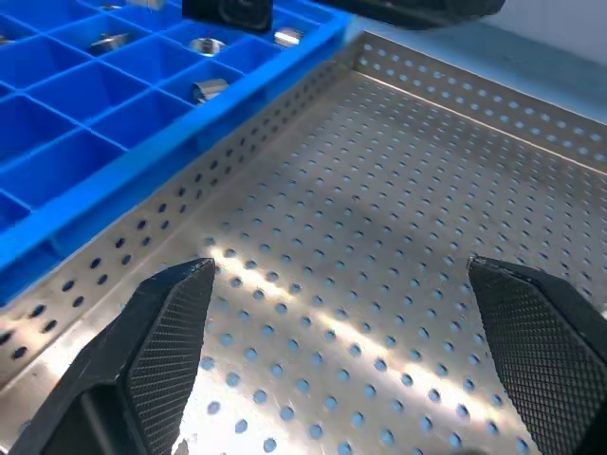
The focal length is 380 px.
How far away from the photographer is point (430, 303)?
0.24m

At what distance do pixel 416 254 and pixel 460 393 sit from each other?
9.5cm

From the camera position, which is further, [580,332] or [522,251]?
[522,251]

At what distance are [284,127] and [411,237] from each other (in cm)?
14.1

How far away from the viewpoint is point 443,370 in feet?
0.71

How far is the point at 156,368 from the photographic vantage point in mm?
67

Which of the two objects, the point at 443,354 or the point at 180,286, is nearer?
the point at 180,286

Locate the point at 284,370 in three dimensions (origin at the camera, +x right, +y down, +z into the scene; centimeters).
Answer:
(-0.9, 7.5, 20.1)

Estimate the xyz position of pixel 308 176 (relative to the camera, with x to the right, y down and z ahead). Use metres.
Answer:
(0.007, -0.042, 0.300)

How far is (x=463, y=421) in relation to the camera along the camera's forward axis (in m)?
0.20

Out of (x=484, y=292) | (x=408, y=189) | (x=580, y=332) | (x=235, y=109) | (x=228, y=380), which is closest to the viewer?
(x=580, y=332)

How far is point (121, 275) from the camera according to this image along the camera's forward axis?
214 millimetres

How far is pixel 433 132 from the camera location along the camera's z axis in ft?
1.20

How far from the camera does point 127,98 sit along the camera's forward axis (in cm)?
28.4

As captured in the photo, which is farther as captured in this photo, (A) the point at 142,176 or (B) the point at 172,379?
(A) the point at 142,176

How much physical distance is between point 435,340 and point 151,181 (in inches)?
7.46

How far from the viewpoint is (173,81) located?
0.28 m

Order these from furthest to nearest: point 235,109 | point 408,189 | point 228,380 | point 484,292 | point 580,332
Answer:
point 408,189 > point 235,109 > point 228,380 > point 484,292 > point 580,332

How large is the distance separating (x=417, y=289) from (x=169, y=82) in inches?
9.05

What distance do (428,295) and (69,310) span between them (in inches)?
8.26

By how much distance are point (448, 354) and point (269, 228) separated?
0.14 meters

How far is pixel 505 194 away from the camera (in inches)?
12.72

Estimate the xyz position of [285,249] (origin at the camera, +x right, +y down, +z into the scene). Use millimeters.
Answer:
(-10, 14, 252)
